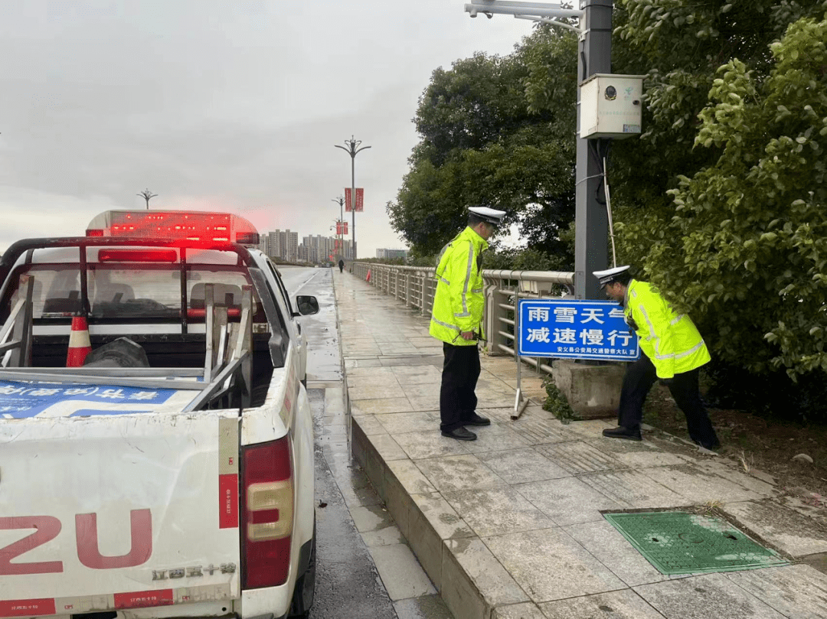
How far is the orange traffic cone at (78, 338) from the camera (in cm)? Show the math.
Edge pixels: (83, 316), (77, 366)
Real span ≈ 30.3 cm
Span in pixels = √((83 - 77)² + (366 - 316)²) = 50 px
Focal length ≈ 650 px
Distance = focal length × real span / span in pixels = 650 × 30.3 / 50 = 393.9 cm
